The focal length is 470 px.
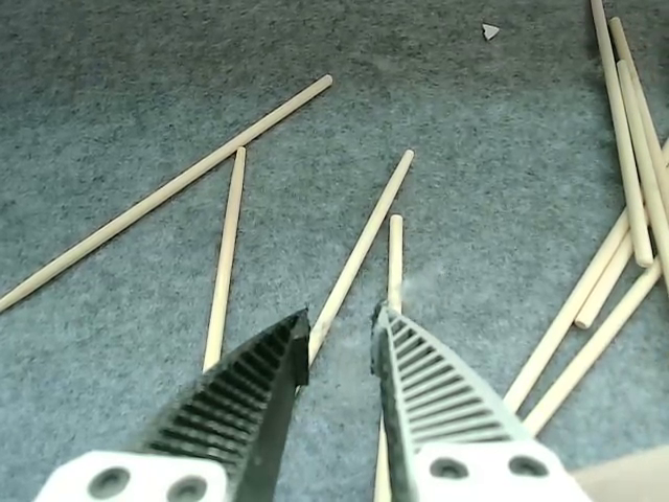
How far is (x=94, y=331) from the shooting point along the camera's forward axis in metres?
0.18

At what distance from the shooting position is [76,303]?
0.18 metres

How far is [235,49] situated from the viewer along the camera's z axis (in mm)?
251

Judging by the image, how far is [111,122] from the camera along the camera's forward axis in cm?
22.3

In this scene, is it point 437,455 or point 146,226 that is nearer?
point 437,455

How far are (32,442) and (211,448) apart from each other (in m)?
0.11

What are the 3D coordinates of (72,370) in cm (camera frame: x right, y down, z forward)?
(-9.1, 4.5, 17.2)

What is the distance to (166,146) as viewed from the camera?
0.718 ft

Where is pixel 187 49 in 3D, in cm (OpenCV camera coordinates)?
(-7.2, -10.2, 24.9)

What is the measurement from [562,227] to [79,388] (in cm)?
20.5

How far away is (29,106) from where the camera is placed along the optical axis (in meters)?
0.22

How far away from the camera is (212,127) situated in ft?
0.74

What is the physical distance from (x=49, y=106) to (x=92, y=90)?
21mm

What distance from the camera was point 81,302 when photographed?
0.607 feet

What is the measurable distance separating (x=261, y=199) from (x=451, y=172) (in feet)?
0.29

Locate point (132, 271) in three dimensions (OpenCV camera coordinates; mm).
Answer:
(-78, 11, 193)

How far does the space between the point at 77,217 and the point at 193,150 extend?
0.06m

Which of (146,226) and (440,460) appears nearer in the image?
(440,460)

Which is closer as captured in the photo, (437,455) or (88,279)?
(437,455)

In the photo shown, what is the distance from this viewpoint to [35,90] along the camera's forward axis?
8.97 inches

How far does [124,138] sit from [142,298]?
79 millimetres
